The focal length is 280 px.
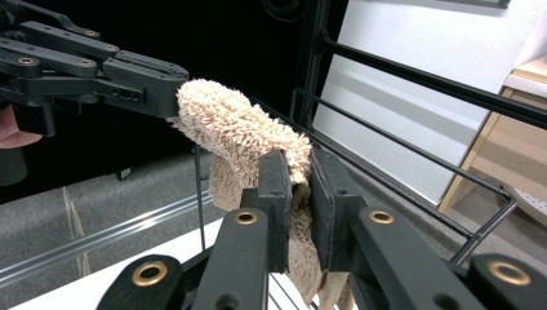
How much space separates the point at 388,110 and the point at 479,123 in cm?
38.8

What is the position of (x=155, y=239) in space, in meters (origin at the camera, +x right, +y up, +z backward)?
(-0.512, -0.367, -1.222)

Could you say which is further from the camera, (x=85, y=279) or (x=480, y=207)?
(x=480, y=207)

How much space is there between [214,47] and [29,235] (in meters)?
1.099

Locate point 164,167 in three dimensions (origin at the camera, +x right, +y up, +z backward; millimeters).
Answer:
(-611, -65, -1584)

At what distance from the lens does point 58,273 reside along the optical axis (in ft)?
3.478

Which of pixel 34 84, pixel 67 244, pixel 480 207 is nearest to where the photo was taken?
pixel 34 84

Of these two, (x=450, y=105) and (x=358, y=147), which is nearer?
(x=450, y=105)

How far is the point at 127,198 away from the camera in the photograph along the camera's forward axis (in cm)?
136.4

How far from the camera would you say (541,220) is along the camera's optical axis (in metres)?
1.298

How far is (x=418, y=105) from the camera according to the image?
4.123 ft

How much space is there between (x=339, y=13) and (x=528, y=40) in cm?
68.1

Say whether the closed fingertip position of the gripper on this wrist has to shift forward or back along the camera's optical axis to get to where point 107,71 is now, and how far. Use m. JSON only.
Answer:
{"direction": "forward", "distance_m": 0.027}

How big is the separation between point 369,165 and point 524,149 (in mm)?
673

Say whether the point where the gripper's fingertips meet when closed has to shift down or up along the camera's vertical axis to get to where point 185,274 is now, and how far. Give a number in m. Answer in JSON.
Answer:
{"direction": "down", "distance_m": 0.017}

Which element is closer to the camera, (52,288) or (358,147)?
(52,288)

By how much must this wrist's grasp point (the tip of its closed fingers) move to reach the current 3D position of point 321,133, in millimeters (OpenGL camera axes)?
(310, 150, -1688)

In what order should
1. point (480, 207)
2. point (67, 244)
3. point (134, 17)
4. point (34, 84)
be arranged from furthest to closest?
point (480, 207) → point (67, 244) → point (134, 17) → point (34, 84)

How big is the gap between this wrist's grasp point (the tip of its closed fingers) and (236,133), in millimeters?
29

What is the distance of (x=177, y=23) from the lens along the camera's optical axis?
1.073 m

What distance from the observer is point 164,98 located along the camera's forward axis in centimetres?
14.8

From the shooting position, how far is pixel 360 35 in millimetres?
1354

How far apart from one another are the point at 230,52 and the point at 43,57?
3.991 ft

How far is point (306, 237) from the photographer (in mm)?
95

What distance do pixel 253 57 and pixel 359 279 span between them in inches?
54.28

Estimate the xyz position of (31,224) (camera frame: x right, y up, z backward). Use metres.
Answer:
(-1.029, -0.292, -1.187)

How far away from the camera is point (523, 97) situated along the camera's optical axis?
959mm
